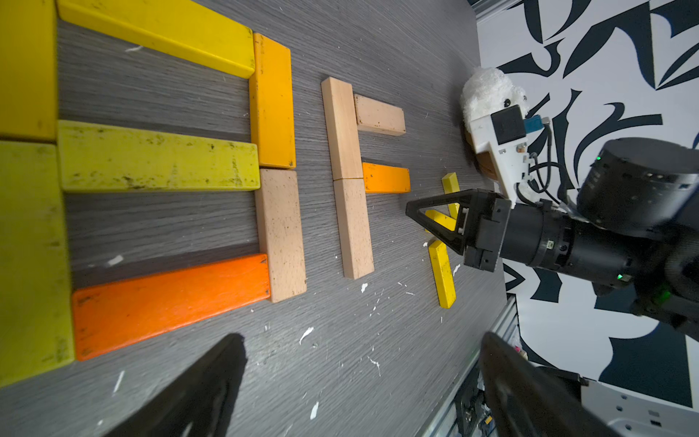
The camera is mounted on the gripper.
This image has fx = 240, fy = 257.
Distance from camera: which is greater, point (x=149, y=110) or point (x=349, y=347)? Point (x=349, y=347)
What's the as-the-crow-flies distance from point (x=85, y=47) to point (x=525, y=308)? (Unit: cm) 87.9 cm
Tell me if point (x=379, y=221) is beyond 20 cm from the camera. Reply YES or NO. YES
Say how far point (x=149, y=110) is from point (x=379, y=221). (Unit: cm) 21.9 cm
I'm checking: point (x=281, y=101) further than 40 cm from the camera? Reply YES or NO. NO
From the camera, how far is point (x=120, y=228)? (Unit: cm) 12.9 cm
